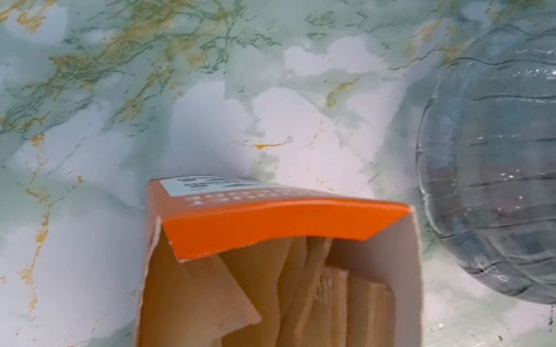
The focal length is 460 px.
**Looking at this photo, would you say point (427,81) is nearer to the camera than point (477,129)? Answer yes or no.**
no

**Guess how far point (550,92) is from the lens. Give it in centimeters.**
The distance from the camera to point (550,92) is 17.4 centimeters.

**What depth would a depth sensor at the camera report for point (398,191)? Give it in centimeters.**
Relative to the camera, point (398,191) sits at a depth of 22.6 centimeters.

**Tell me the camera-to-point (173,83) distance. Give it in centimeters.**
From where the picture was taken, point (173,83) is about 20.4 centimeters away.

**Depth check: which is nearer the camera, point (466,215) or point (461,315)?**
In the depth comparison of point (466,215) and point (461,315), the closer one is point (466,215).

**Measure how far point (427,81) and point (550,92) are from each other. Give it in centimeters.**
Point (427,81) and point (550,92) sit about 6.1 centimeters from each other.

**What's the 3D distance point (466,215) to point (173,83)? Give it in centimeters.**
Measured in 3D, the distance from point (466,215) to point (173,83) is 12.8 centimeters.

